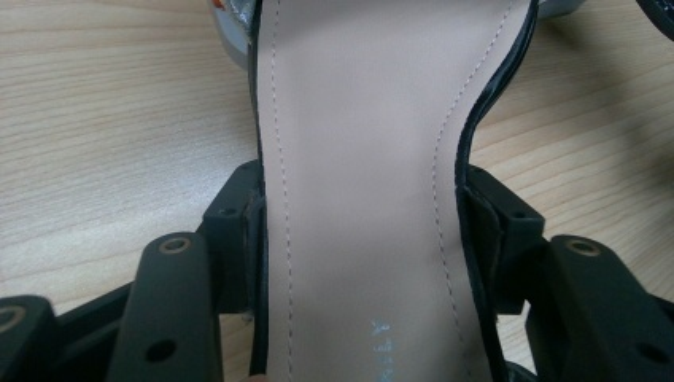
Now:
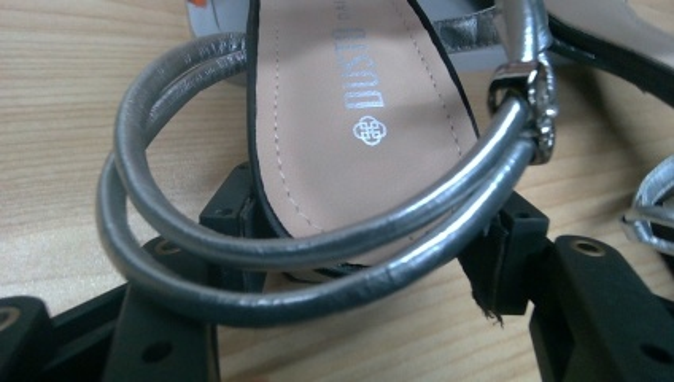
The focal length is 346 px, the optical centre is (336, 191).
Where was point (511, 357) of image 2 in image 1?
hidden
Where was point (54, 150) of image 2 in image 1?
[137, 149]
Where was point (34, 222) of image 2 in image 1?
[138, 206]
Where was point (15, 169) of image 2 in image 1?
[114, 168]
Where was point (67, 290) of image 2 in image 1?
hidden
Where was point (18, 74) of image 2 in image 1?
[93, 88]
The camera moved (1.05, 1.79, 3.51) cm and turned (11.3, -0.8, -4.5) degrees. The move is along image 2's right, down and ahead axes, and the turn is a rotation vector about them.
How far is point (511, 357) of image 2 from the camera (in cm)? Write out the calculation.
Match in image 1: hidden, so can't triangulate
Depth by eye ≈ 12.3 cm
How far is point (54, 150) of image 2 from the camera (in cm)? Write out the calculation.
Match in image 1: (137, 149)
Lens distortion: small
Corrected for the turn = (137, 149) rotated by (-11.3, 0.8, 4.5) degrees = (146, 202)
Shift in x = 146 − 54 = 92 px
Pixels from centre = 146 − 336 = -190 px
Depth = (focal length × move right − pixels from centre × move ahead) / shift = (346 × 1.05 − (-190) × 3.51) / 92 = (363.3 − (-666.9)) / 92 = 1030.2 / 92 = 11.2 cm
